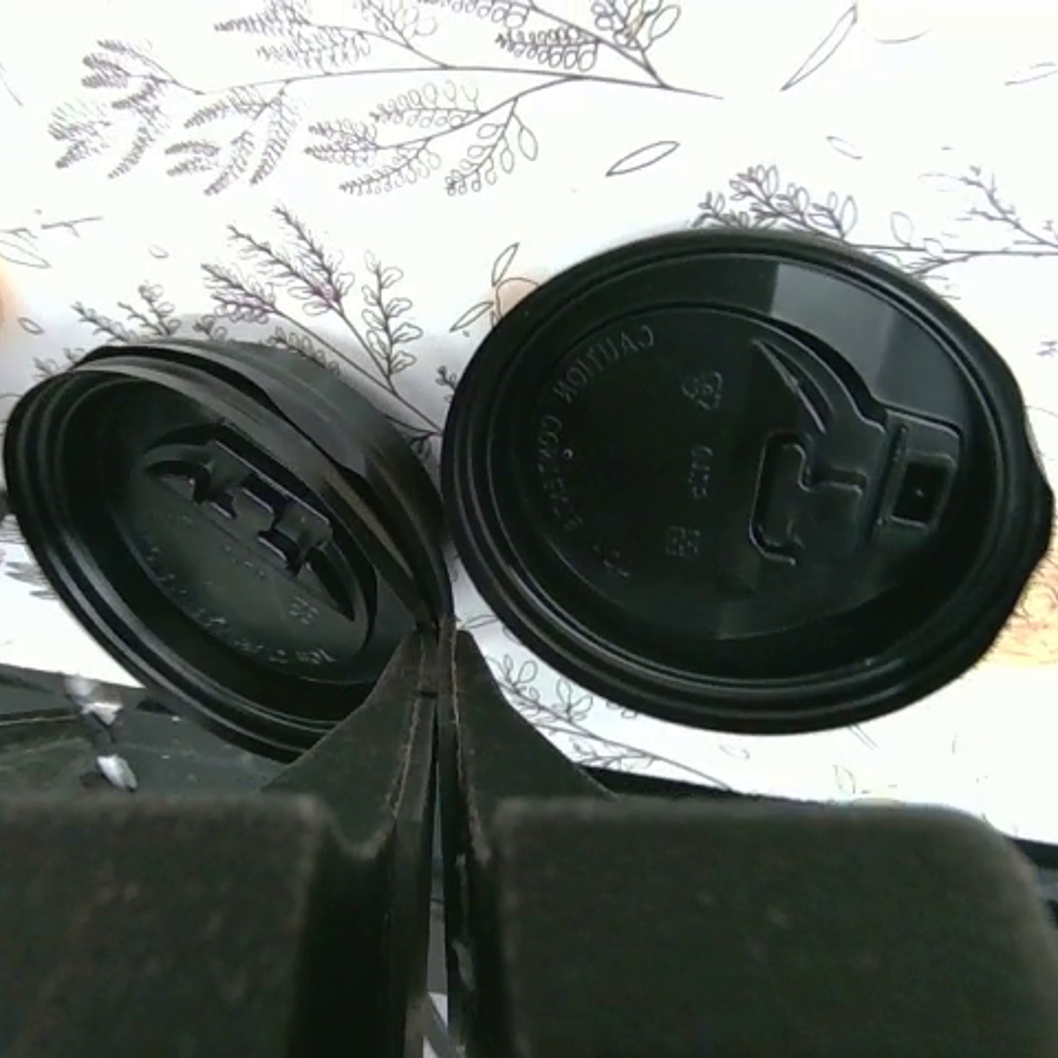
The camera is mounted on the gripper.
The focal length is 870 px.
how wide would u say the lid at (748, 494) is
0.095 m
